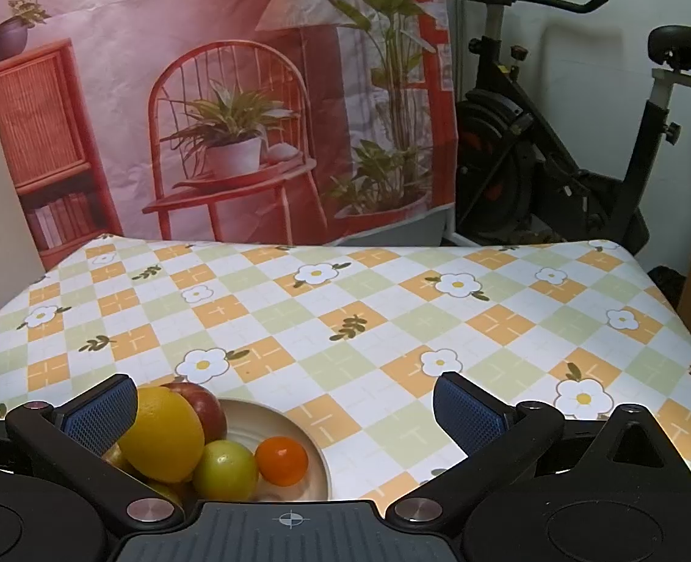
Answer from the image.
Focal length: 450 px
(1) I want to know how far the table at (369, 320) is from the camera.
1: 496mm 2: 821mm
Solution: 1
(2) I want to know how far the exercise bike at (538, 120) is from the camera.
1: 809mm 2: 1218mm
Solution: 2
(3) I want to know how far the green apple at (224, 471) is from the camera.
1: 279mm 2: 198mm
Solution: 1
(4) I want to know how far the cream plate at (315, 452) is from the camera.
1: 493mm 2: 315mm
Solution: 2
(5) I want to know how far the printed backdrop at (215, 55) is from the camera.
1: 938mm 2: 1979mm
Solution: 1
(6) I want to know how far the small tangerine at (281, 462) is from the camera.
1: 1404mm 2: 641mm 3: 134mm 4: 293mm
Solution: 4
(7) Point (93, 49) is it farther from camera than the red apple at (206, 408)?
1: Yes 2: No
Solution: 1
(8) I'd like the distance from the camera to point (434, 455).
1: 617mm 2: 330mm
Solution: 2
